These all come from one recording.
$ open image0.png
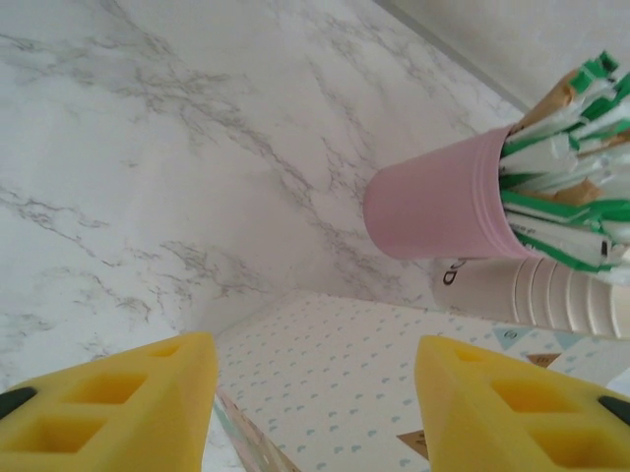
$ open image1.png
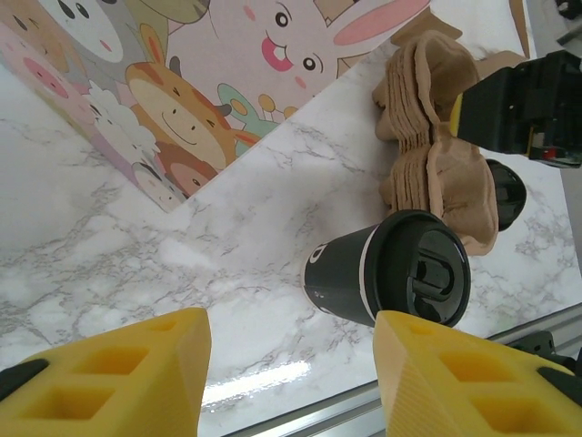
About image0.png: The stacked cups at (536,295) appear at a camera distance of 12.9in.
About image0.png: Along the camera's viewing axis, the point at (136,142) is 11.9in out.
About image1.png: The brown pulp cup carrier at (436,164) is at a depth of 13.1in.
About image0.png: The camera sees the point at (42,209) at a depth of 10.6in.
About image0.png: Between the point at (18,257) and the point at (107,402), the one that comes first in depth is the point at (107,402).
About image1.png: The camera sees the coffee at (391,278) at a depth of 8.4in.
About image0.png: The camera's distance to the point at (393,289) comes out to 16.4in.
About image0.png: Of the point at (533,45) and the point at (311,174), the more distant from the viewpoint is the point at (533,45).
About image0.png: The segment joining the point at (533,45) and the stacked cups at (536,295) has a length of 13.2in.
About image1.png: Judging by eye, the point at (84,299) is 9.2in from the camera.
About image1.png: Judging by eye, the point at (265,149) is 12.6in from the camera.
